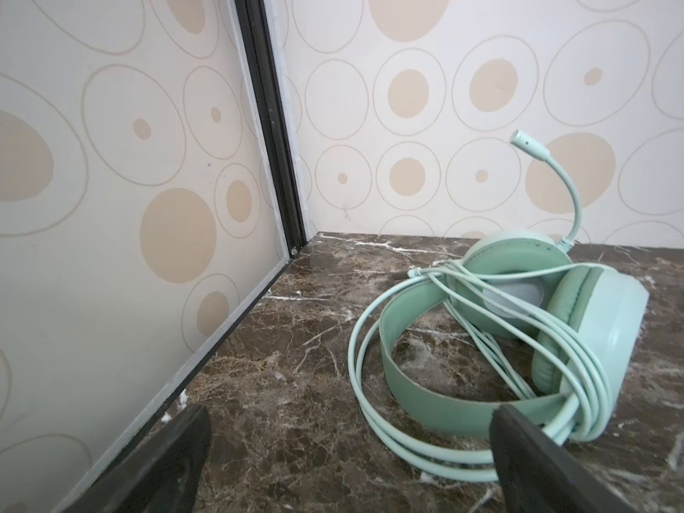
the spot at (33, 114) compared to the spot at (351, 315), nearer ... The spot at (33, 114).
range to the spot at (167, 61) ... 12.6 inches.
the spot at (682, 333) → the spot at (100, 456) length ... 22.3 inches.
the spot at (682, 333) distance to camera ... 10.5 inches.
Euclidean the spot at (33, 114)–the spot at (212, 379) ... 9.7 inches.
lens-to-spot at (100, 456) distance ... 11.0 inches.
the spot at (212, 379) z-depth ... 11.3 inches.
